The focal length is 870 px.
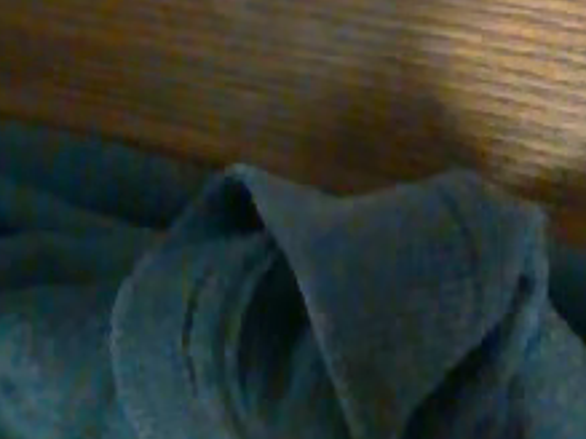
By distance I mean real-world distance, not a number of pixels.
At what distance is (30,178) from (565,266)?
0.279ft

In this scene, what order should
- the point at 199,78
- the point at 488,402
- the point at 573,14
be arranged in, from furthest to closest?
1. the point at 199,78
2. the point at 573,14
3. the point at 488,402

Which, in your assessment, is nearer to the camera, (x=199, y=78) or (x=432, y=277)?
(x=432, y=277)

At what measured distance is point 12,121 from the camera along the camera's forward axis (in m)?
0.15

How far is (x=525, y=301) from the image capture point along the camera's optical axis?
0.09 meters

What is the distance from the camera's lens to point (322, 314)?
0.09m

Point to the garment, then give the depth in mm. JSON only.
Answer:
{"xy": [341, 317], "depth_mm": 88}

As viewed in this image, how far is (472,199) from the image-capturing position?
9.9cm

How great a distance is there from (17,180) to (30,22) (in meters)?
0.03

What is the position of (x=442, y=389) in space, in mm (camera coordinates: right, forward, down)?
(15, 88, 17)

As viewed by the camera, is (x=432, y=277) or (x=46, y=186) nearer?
(x=432, y=277)

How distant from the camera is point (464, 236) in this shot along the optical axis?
0.311 feet

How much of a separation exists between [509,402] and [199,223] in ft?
0.14

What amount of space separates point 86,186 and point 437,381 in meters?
0.08

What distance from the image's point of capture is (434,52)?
128 millimetres

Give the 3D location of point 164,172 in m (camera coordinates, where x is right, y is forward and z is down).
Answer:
(-0.020, 0.143, -0.008)

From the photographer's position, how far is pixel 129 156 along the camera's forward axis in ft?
0.48

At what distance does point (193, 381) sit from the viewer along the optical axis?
9.9cm
